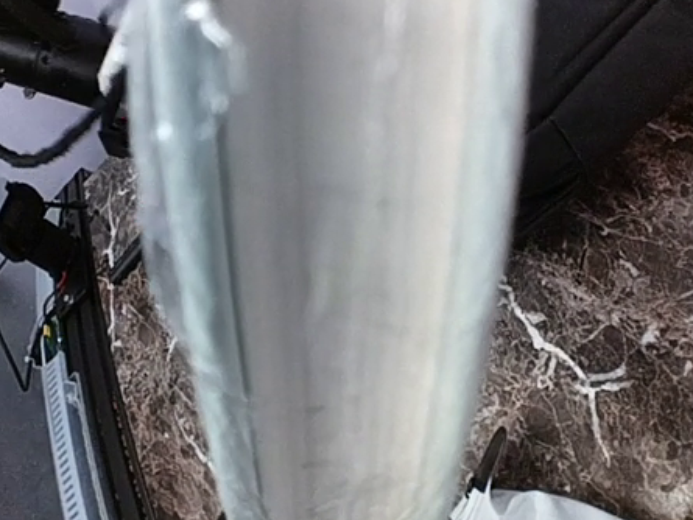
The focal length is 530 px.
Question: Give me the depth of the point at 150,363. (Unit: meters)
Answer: 0.491 m.

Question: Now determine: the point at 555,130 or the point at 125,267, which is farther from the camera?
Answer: The point at 125,267.

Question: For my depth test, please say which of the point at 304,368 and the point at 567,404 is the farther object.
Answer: The point at 567,404.

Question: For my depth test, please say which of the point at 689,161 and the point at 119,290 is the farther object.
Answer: The point at 119,290.

